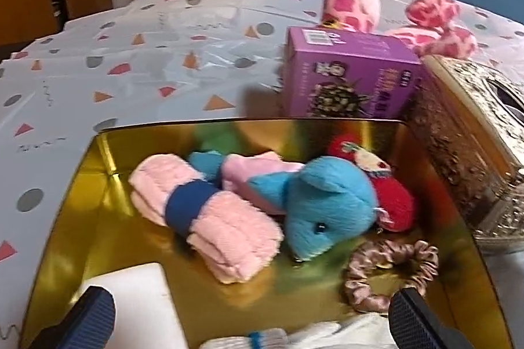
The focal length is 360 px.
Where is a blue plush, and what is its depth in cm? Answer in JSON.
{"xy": [329, 200], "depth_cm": 22.0}
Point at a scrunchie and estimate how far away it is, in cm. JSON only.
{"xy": [374, 255], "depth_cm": 23.9}
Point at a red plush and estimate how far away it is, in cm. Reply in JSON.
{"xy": [397, 205], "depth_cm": 25.9}
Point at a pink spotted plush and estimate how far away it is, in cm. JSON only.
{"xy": [352, 6], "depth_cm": 35.4}
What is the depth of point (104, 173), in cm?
29.7
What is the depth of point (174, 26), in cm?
54.7
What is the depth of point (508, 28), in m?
0.603
